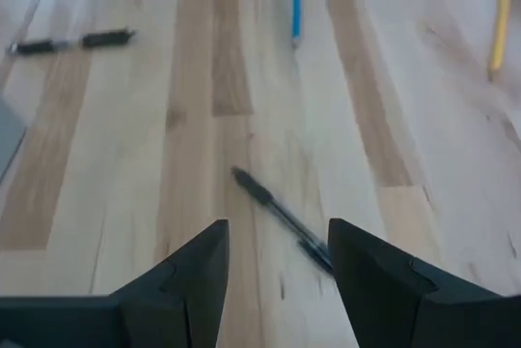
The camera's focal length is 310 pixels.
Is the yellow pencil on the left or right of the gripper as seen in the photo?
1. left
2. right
2

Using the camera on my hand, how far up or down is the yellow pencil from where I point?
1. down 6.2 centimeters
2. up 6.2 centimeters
2

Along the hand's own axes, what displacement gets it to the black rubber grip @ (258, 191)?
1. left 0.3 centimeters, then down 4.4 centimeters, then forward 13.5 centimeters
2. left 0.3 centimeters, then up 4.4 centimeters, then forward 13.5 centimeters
1

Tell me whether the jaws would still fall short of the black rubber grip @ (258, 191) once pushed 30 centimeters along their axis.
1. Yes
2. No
2

